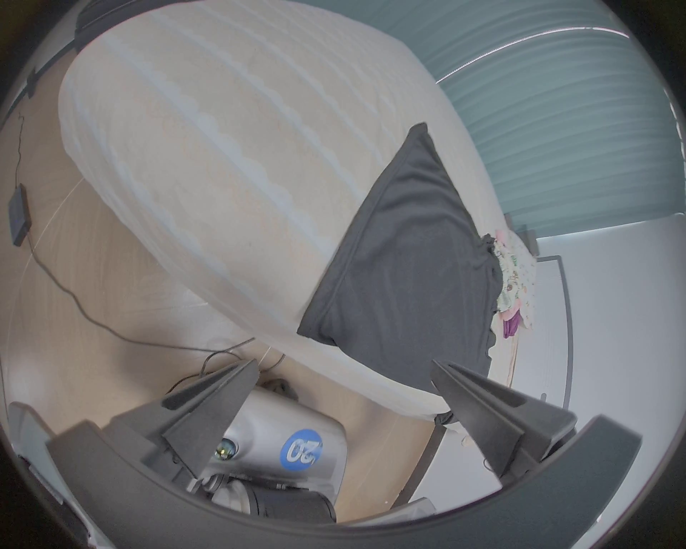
Estimate how far from the lens the spot at 440,213 is. Report lengths in inches.
Approx. 11.4 inches
Not the pixel distance, the real one: how far is the spot at 324,278 from the spot at 186,235? Report lengths in inches.
Approx. 4.4 inches
what depth is the spot at 236,178 at
Report lengths in inches.
Approx. 4.5 inches
